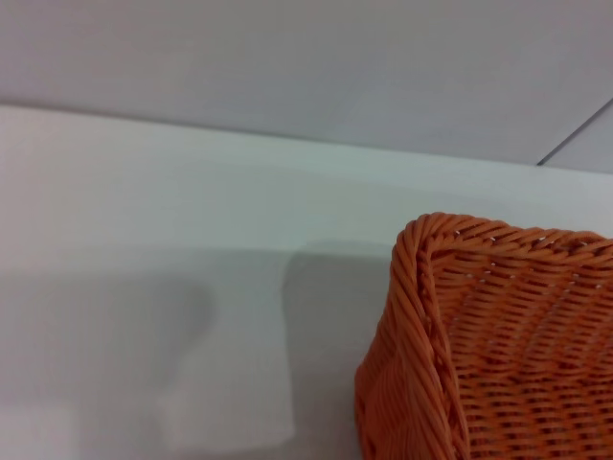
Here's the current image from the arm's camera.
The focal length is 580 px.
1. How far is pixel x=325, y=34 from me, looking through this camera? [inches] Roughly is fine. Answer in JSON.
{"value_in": 11}
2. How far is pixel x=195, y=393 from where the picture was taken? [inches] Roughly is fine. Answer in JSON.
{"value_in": 10}
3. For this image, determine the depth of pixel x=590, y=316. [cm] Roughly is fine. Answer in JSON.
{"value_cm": 29}
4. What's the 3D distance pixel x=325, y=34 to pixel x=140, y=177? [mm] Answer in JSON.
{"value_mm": 118}
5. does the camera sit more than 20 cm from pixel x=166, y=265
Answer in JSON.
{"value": true}
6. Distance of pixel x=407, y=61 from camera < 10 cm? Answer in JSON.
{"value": false}
